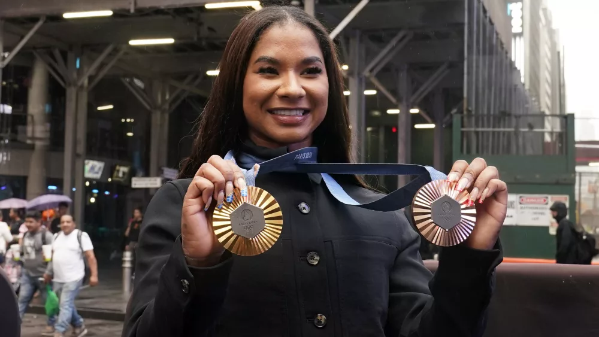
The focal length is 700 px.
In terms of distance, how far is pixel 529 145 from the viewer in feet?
30.9

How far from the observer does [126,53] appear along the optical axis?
15.5 metres

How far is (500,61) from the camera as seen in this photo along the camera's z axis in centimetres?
1012

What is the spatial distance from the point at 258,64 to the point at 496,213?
490 mm

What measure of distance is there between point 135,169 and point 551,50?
10876 millimetres

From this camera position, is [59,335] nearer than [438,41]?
Yes

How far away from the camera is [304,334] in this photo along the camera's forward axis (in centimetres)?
118

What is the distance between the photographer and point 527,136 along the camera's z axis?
369 inches

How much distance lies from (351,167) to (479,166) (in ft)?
0.83

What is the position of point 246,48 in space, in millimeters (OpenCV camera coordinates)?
(-97, -218, 1283)

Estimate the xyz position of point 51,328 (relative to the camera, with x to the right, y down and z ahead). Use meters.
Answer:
(-2.86, 1.85, 8.11)

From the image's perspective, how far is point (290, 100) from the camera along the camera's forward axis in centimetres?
126

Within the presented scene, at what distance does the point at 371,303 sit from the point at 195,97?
16603mm

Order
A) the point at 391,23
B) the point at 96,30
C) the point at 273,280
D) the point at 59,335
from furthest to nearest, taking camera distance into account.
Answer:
the point at 96,30
the point at 391,23
the point at 59,335
the point at 273,280

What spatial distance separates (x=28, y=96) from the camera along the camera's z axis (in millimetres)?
14938

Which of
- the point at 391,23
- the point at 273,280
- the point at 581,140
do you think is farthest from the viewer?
the point at 391,23

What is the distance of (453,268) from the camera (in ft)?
3.69

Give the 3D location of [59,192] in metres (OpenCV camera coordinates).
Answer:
(-5.28, 0.53, 15.52)

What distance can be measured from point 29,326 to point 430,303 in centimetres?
854

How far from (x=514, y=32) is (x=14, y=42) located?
28.4 ft

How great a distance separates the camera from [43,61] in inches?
590

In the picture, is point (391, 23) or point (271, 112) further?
point (391, 23)
